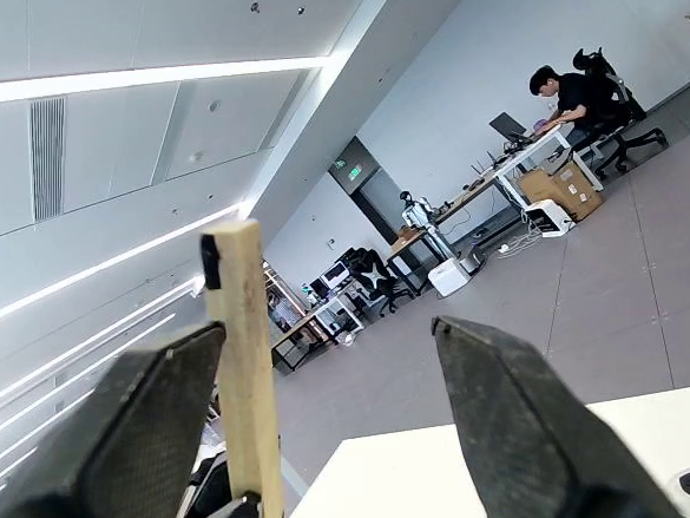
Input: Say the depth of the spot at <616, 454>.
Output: Maybe 4.9 centimeters.
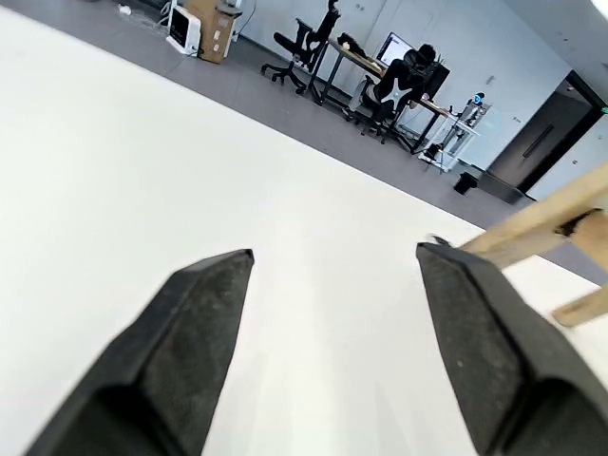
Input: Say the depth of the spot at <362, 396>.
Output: Maybe 16.6 centimeters.
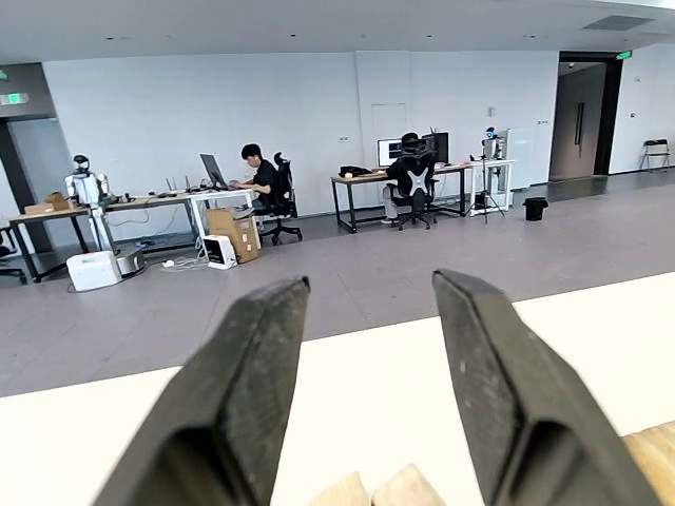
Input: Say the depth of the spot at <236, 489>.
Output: Maybe 6.1 centimeters.
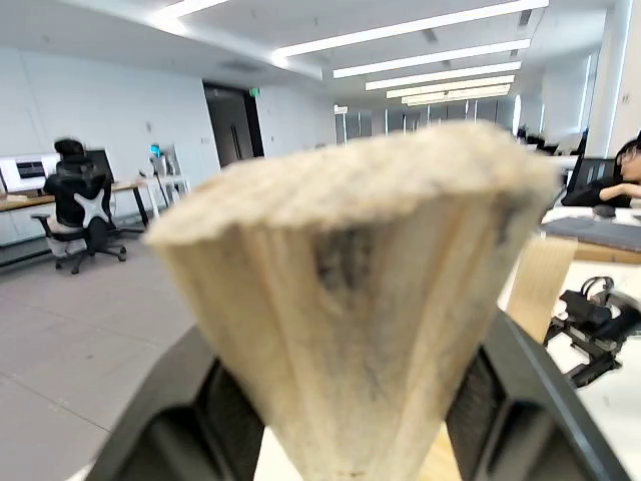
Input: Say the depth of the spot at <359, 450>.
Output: Maybe 7.3 centimeters.
